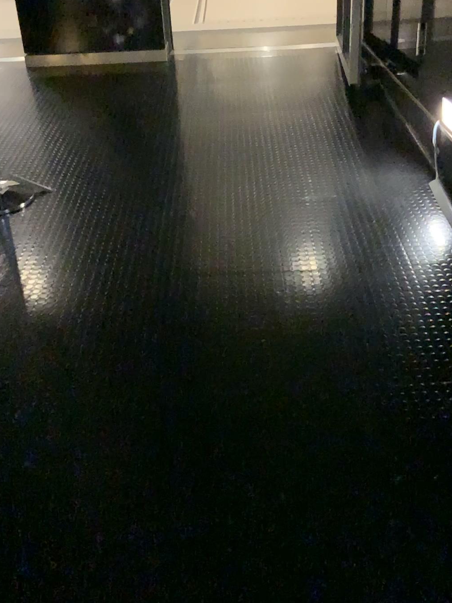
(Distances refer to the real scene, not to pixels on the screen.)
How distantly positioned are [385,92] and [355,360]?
7.53 ft

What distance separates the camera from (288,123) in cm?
401

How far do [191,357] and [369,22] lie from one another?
2.66 m

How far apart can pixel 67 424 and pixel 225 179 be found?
1669 millimetres

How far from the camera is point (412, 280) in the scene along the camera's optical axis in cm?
264

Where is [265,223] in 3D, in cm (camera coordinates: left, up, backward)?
(-17, 34, -305)

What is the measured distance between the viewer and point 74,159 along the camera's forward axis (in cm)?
373

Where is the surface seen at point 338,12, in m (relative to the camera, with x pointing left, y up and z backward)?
(-0.69, 1.76, -4.21)

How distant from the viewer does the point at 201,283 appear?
8.85 ft

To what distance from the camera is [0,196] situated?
334cm

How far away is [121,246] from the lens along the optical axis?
2.97m

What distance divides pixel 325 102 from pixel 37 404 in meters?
2.80

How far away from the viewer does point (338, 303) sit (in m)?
2.54

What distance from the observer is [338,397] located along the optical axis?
2.14m

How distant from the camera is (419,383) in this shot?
217 cm

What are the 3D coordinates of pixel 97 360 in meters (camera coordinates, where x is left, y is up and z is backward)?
(0.42, -0.19, -2.35)
